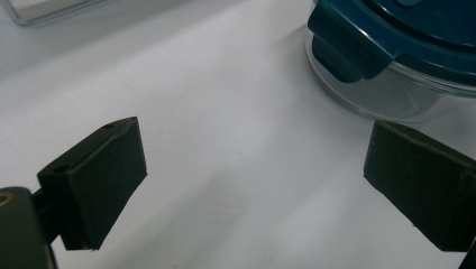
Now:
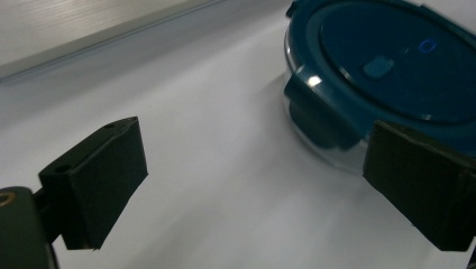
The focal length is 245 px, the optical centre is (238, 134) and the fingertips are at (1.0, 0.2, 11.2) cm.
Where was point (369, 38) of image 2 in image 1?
out of view
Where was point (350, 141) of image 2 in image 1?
[378, 67]
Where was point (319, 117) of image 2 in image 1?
[345, 46]
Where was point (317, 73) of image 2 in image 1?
[345, 1]
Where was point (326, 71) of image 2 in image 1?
[356, 0]
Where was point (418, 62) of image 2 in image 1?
out of view
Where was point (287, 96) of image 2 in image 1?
[311, 30]
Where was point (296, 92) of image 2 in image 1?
[321, 19]
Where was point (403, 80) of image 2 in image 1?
[438, 10]
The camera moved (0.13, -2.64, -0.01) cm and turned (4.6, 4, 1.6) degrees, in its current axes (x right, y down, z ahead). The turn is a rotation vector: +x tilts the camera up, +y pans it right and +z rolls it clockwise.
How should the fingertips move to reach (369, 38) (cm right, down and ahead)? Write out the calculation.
In image 1: out of view, so can't triangulate
Depth ≈ 15.5 cm
Right of the camera ≈ 8.4 cm
Down from the camera ≈ -6.2 cm
From the fingertips = (right, down, depth) − fingertips = (8.4, -6.2, 15.5) − (1.0, 0.2, 11.2) = (7.4, -6.4, 4.3) cm
Would the fingertips close on that exact spot? no
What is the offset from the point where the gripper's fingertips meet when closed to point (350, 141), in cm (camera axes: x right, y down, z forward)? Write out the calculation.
In image 1: (378, 67)
Lens distortion: small
Corrected for the turn = (378, 67) rotated by (-4.6, -4, -1.6) degrees = (352, 86)
Disparity in y = 86 − 141 = -55 px
Pixels from centre = 86 − 134 = -48 px
Depth = (focal length × move down − pixels from centre × move ahead) ÷ disparity = (245 × (-2.64) − (-48) × (-0.01)) ÷ (-55) = (-646.8 − 0.48) ÷ (-55) = -647.28 ÷ (-55) = 11.8 cm
Right of the camera = (x − centre x) × depth ÷ focal length = (350 − 238) × 11.8 ÷ 245 = 5.4 cm
Down from the camera = (y − centre y) × depth ÷ focal length = (141 − 134) × 11.8 ÷ 245 = 0.3 cm
From the fingertips = (right, down, depth) − fingertips = (5.4, 0.3, 11.8) − (1.0, 0.2, 11.2) = (4.4, 0.1, 0.6) cm
Would the fingertips close on that exact spot? maybe
